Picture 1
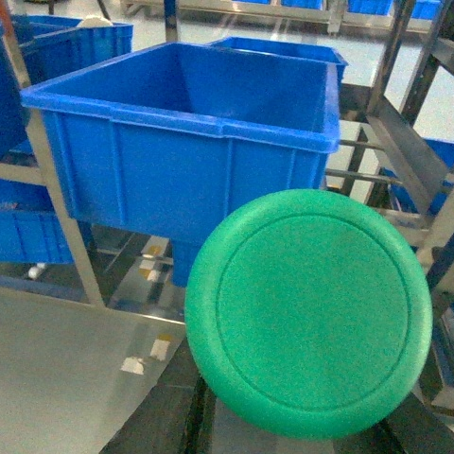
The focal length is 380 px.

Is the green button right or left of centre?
right
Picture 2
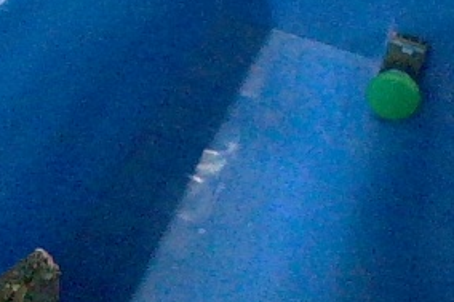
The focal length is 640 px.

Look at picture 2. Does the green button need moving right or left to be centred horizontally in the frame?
left
